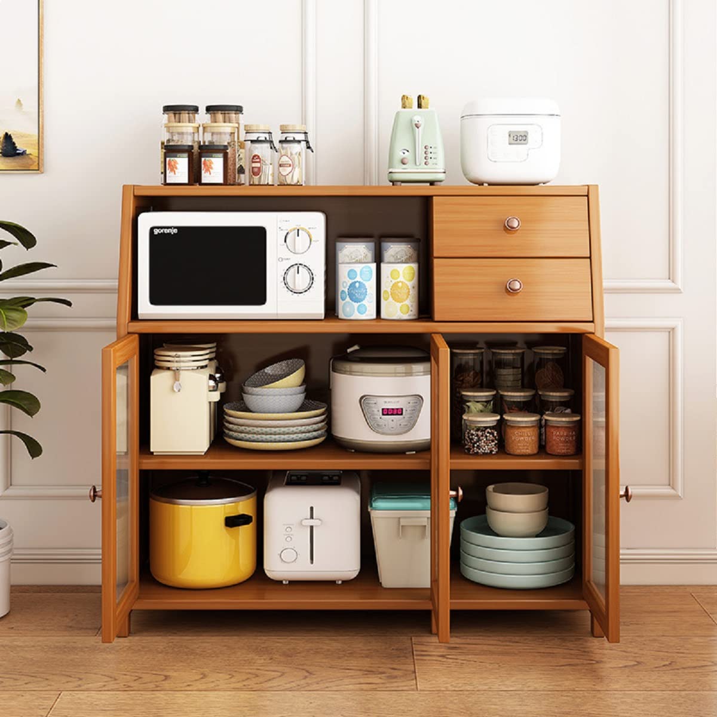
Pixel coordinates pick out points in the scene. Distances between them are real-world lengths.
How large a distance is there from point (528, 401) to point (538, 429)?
0.37 feet

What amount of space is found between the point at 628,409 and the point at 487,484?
48 cm

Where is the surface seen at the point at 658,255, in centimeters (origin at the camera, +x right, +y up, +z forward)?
(89, 31, 293)

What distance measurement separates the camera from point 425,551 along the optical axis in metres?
2.66

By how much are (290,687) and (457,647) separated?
47 centimetres

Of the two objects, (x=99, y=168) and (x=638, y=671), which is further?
(x=99, y=168)

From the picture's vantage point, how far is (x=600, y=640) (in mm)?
2555

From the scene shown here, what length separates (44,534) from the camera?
3000 millimetres

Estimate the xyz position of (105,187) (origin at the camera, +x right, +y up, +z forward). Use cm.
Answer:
(-75, 51, 292)

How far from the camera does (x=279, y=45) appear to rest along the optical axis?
288 cm

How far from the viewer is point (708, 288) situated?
115 inches

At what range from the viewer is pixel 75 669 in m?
2.37

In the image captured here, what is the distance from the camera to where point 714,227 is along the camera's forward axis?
2.91 metres

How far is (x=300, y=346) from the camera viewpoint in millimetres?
2928

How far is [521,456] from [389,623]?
579mm

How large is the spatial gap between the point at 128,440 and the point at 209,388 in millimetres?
255

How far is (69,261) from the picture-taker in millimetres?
2934

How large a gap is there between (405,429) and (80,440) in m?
1.03

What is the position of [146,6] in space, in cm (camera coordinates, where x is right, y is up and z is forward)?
(-62, 103, 288)
